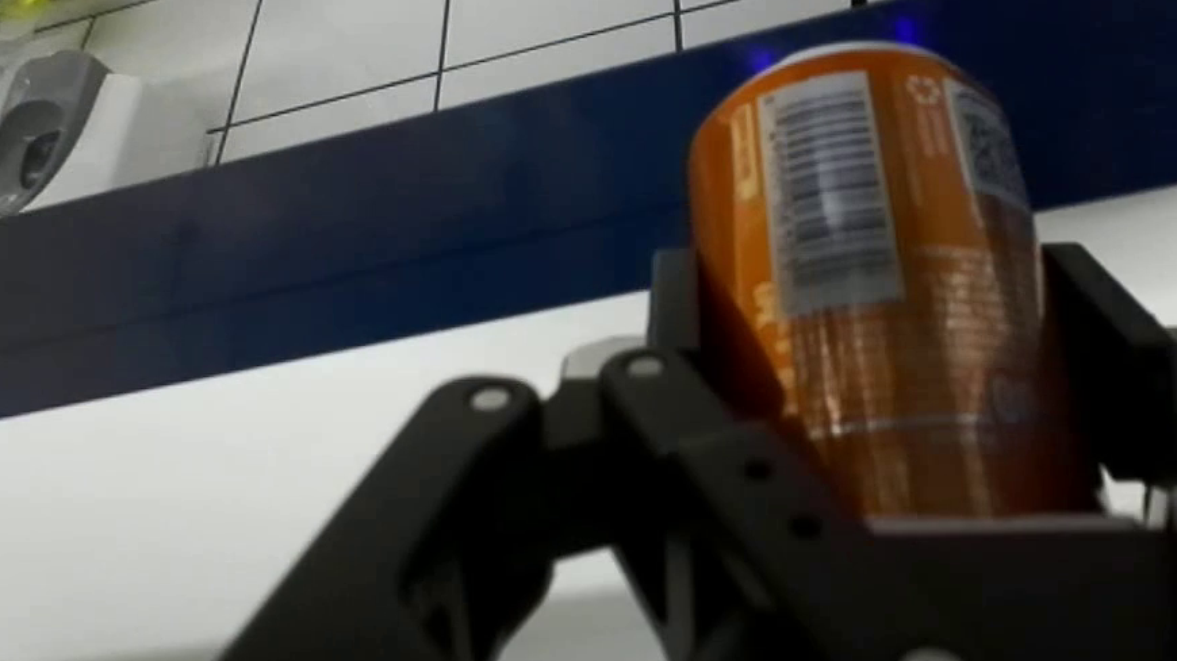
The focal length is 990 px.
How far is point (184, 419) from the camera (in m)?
0.27
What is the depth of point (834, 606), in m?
0.08
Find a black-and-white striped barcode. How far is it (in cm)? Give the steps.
Location: (832, 234)
Edges: (768, 203), (885, 183)
Apparent size = sqrt((885 - 768)^2 + (203 - 183)^2) = 119 px
Physical size: about 1.7 cm
Depth = focal length * physical size / apparent size = 990 * 1.7 / 119 = 14.1 cm
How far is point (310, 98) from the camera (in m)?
0.84
